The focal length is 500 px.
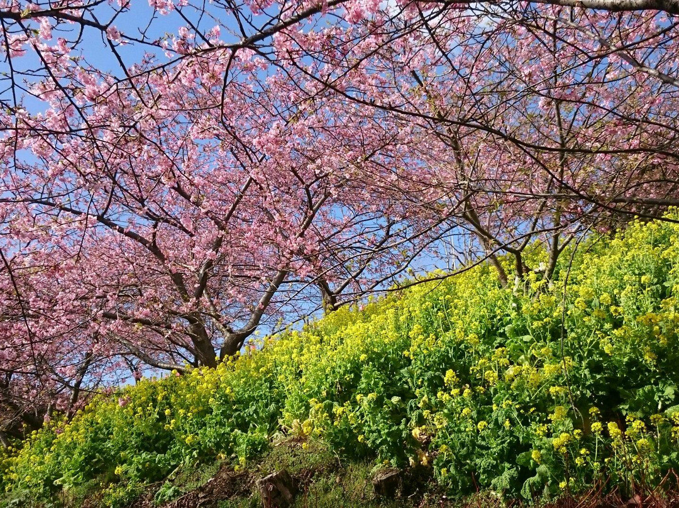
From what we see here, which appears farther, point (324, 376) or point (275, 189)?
point (275, 189)

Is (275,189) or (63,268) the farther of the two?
(275,189)

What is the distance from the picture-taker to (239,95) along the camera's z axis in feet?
29.1

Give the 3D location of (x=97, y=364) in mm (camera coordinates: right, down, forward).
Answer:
(-5804, 2664, 11961)

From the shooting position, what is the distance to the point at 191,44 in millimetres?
4797

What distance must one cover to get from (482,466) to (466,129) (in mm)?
4323

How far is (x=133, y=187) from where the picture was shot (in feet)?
30.7

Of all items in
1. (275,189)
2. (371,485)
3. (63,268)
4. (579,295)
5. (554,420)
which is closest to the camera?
(554,420)

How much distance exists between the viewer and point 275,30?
2846 millimetres

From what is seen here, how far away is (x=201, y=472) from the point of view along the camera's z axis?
5.69 meters

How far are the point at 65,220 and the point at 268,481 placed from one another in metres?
3.37

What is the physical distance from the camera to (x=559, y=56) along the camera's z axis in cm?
542

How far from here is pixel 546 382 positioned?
12.7 feet

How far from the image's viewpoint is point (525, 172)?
3.89 m

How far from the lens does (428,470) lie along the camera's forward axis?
14.2 feet

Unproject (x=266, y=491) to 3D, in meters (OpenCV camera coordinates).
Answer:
(-0.63, 2.06, 4.32)

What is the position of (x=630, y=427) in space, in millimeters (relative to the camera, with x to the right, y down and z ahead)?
(2046, 1221, 3498)

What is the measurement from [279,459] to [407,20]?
14.0ft

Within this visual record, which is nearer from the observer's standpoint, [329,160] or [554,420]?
[554,420]

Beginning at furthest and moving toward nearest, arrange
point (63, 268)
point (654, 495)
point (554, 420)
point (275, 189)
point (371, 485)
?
point (275, 189), point (63, 268), point (371, 485), point (554, 420), point (654, 495)

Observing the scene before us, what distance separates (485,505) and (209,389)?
4271 millimetres

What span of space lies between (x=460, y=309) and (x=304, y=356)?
1.96 meters

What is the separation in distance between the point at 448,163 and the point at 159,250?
17.6ft
